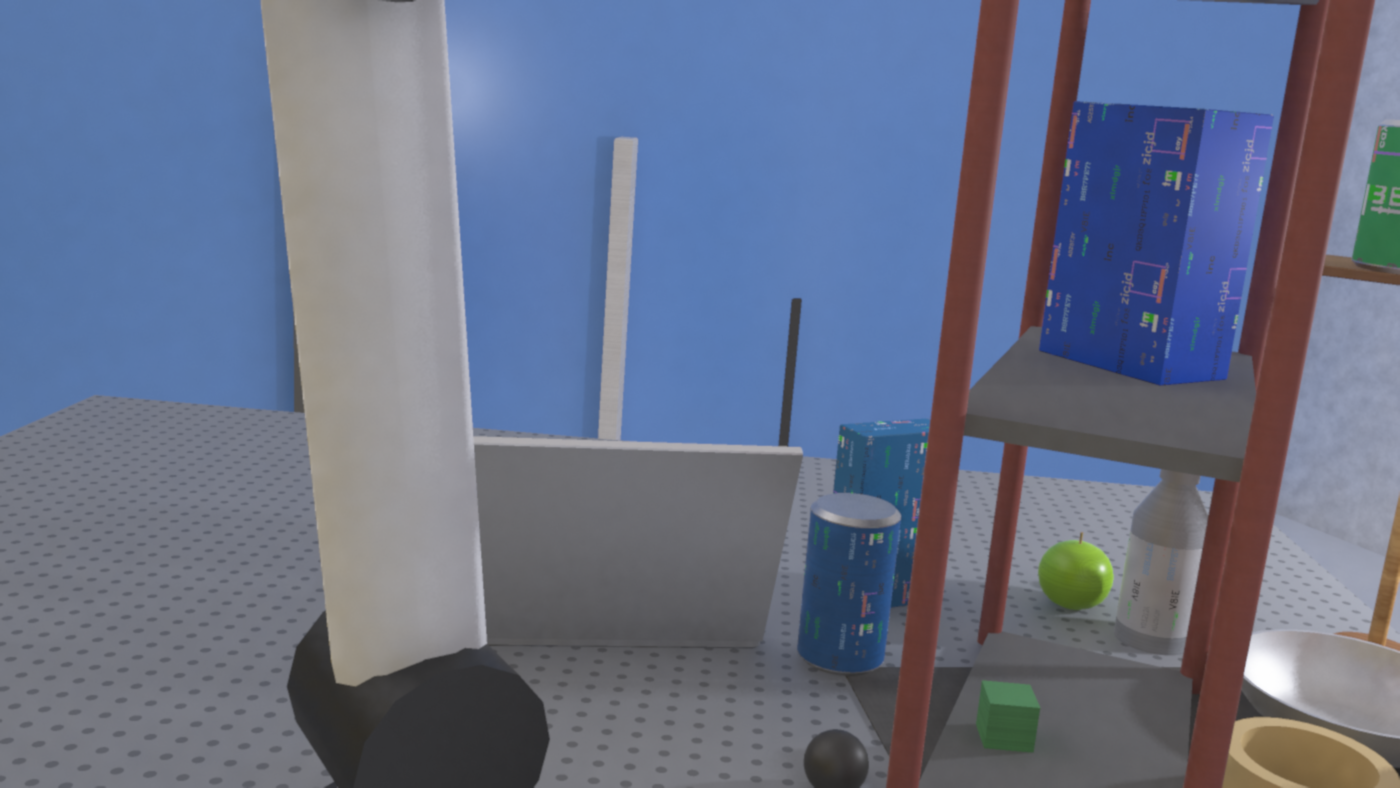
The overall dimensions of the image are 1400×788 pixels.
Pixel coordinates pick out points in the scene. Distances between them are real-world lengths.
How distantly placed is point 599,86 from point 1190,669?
2.283 meters

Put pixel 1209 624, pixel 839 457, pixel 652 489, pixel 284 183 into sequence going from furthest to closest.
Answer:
pixel 839 457
pixel 1209 624
pixel 652 489
pixel 284 183

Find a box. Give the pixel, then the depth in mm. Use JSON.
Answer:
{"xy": [1154, 239], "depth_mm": 733}

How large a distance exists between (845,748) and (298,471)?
2.444ft

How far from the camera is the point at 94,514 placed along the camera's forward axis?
3.656ft

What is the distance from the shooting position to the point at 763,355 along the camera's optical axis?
3.293 m

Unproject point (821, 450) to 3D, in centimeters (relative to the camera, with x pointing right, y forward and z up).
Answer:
(34.1, 345.4, -15.8)

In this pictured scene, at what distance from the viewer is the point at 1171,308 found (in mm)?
726

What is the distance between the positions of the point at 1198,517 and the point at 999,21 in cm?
53.1

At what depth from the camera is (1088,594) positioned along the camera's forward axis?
103.6cm

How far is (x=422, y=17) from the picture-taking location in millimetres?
506

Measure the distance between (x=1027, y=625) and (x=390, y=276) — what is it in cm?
68.8

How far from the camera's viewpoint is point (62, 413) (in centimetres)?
141.0

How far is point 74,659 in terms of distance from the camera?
0.850 m

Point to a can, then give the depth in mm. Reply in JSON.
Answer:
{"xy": [848, 583], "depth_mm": 885}

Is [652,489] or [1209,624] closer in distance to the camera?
[652,489]

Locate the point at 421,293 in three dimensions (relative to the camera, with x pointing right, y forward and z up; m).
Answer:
(-0.120, 0.530, 0.043)

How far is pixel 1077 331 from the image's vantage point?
788 mm

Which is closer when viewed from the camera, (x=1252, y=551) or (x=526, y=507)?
(x=1252, y=551)
